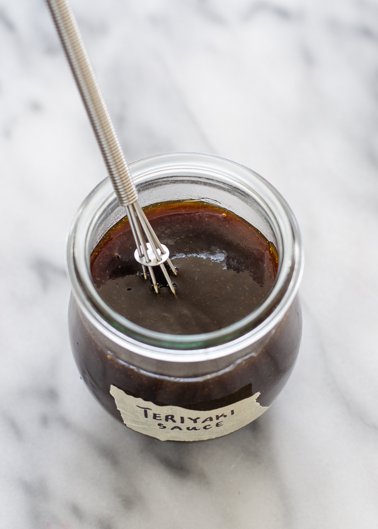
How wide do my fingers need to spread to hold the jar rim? 7.3 cm.
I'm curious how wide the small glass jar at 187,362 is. 7.5 cm.
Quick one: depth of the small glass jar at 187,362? 26.4 cm.
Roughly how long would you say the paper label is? 4.8 cm.
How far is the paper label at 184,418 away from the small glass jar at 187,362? 3.1 cm.
